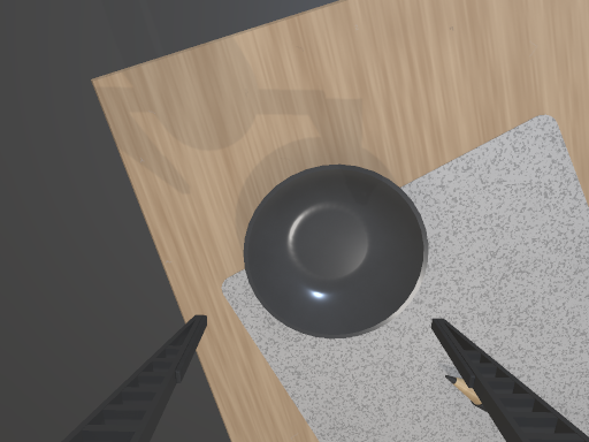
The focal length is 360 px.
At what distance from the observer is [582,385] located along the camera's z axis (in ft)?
0.93

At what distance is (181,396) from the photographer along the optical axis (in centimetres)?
136.9

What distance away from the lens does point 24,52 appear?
1.08 meters

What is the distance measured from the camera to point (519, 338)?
274 millimetres

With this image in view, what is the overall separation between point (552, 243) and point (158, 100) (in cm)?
29.3

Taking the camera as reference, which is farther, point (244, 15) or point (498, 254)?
point (244, 15)

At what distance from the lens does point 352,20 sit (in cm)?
22.4

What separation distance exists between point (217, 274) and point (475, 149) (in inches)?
8.00

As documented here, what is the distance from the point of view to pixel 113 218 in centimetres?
119.9

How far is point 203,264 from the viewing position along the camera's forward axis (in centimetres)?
26.8

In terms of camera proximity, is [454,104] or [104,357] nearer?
[454,104]

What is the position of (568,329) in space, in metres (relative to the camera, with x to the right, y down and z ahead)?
(0.209, 0.083, 0.270)

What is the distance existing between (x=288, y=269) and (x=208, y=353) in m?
0.10

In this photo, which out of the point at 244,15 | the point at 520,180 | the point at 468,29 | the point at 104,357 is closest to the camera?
the point at 468,29

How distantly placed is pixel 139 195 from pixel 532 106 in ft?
0.90

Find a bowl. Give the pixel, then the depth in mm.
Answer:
(336,251), 257 mm

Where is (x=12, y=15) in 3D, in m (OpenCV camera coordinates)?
(-0.837, -0.608, 1.053)

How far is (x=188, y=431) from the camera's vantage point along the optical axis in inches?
55.46
